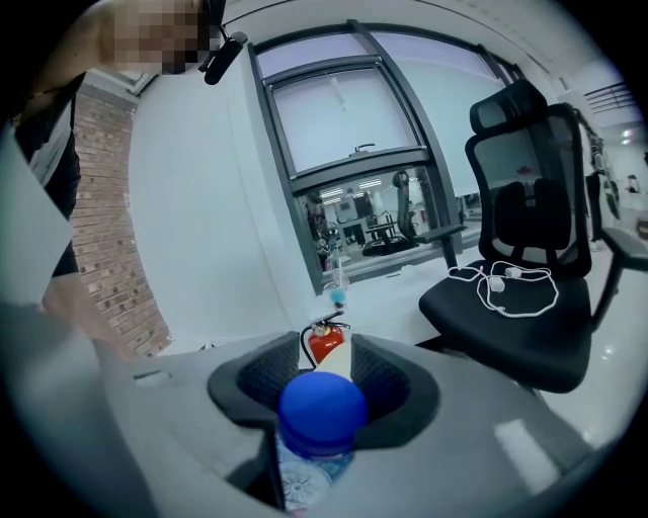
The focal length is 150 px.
closest between the point at (x=210, y=236) and the point at (x=291, y=171) = the point at (x=210, y=236)
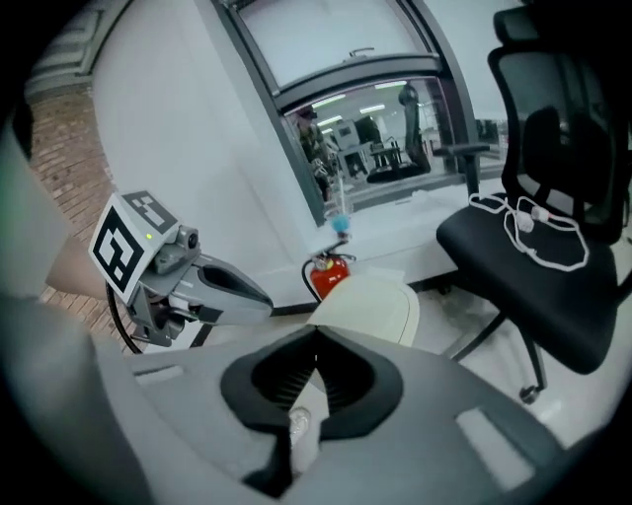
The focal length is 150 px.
closest between the point at (x=245, y=286) and the point at (x=402, y=254) = the point at (x=245, y=286)
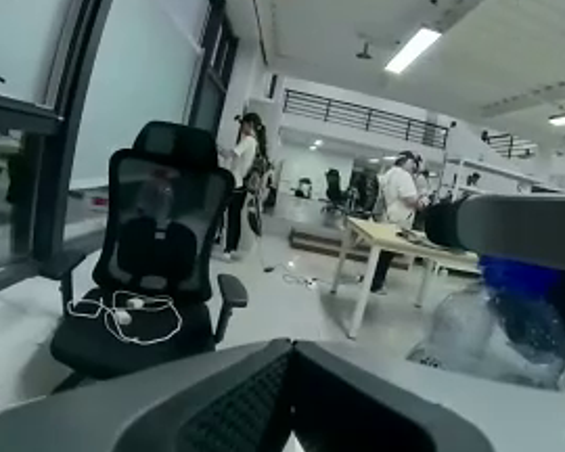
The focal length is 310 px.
closest between the point at (x=191, y=97) and the point at (x=363, y=298) = the point at (x=363, y=298)
